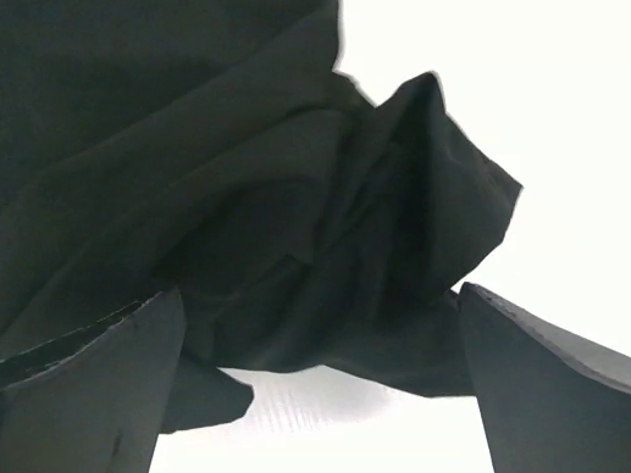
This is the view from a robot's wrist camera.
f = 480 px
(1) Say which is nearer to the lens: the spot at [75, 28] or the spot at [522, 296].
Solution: spot at [75, 28]
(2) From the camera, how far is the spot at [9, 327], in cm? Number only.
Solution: 16.8
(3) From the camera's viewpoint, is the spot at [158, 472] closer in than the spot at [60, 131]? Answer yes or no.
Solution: No
